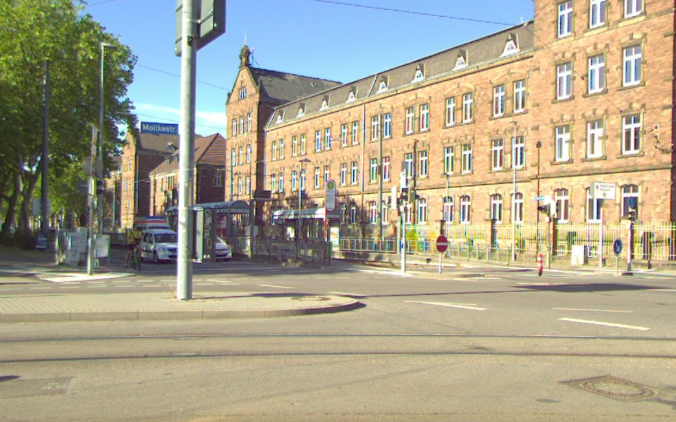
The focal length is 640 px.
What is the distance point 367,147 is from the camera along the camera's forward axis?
197 ft

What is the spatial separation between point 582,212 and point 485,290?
2743cm

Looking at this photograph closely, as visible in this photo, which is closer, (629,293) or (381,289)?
(381,289)

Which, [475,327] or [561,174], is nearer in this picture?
[475,327]

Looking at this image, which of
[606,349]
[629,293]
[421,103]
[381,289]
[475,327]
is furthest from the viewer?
[421,103]

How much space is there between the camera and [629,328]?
31.3 ft

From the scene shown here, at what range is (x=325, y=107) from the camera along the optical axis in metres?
66.5

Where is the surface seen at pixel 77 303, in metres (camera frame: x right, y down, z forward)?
(-4.03, 1.37, 9.70)

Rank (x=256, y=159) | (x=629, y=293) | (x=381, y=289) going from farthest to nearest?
(x=256, y=159)
(x=629, y=293)
(x=381, y=289)

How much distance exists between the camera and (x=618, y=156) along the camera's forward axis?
37.3m

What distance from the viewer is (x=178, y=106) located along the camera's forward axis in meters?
11.8

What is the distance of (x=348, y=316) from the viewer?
9.87m

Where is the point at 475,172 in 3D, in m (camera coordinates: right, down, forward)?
(10.36, -2.75, 48.28)

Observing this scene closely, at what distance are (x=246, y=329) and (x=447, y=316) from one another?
328cm

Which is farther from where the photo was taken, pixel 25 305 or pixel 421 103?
pixel 421 103

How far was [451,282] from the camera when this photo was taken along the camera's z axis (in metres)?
17.0

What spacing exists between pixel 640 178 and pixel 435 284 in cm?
2501

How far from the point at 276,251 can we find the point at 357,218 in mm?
24699

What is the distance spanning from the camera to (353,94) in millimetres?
61625

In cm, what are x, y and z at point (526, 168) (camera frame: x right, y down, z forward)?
(1297, -276, 4429)

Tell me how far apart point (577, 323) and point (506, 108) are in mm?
37873

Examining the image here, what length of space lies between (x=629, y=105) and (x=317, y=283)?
28480mm

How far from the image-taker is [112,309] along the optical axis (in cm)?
989
